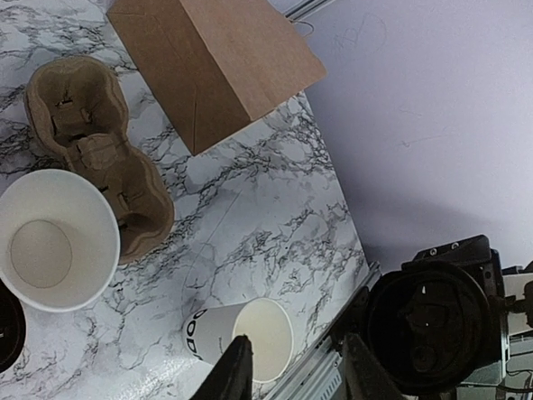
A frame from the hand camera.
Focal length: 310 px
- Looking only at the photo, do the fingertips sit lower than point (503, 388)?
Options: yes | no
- no
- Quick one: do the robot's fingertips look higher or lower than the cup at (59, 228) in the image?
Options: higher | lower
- lower
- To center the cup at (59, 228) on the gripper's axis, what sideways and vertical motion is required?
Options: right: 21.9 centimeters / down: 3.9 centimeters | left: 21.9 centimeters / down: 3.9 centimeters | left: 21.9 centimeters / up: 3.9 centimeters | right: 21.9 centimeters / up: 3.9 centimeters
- left: 21.9 centimeters / down: 3.9 centimeters
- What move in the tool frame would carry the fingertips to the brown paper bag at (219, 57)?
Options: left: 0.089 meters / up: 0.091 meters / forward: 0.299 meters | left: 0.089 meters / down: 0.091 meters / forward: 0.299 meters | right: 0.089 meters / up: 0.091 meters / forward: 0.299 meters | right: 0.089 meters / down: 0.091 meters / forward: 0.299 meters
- left: 0.089 meters / up: 0.091 meters / forward: 0.299 meters
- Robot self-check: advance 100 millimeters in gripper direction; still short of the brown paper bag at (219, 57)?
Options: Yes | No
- Yes
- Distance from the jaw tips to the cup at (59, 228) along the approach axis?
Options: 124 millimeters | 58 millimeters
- 124 millimeters
